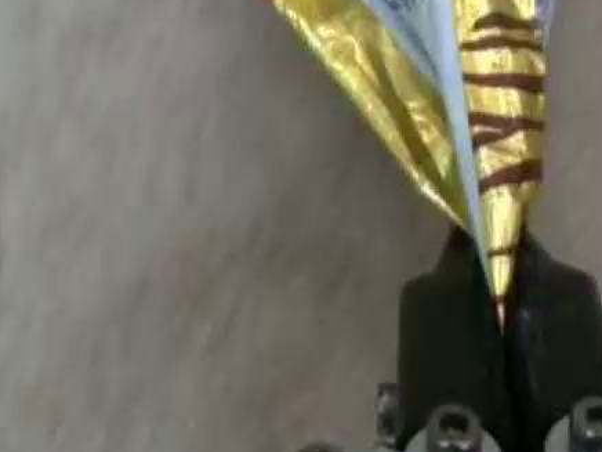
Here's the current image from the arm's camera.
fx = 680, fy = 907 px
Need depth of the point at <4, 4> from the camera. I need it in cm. 16.5 cm or so.
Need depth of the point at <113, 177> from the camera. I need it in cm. 15.5 cm or so.
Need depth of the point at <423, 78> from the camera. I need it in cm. 11.9 cm or so.
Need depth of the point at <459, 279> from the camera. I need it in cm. 11.5 cm or so.
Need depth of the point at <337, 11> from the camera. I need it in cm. 12.7 cm or so.
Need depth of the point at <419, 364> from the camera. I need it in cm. 10.3 cm or so.
